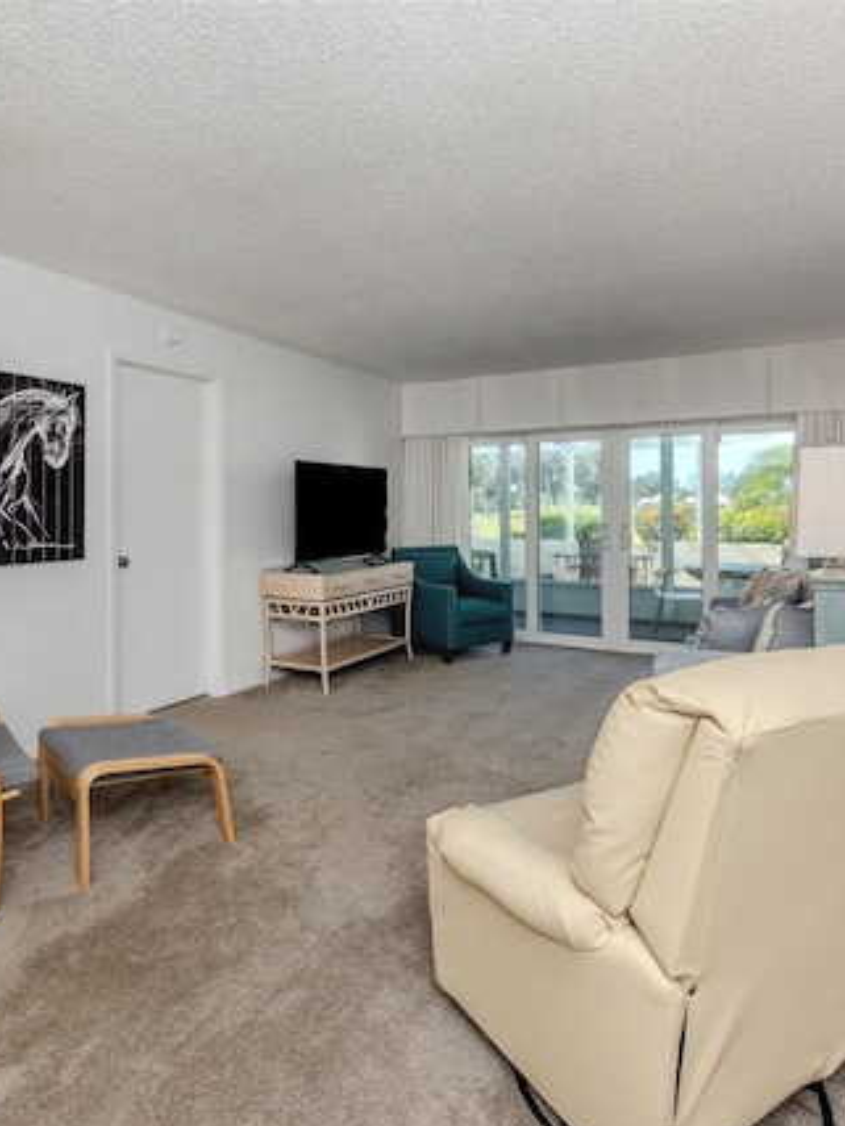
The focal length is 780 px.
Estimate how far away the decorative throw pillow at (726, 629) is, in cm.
341.4
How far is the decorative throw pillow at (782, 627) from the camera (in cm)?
299.0
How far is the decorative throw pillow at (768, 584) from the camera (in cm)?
390.3
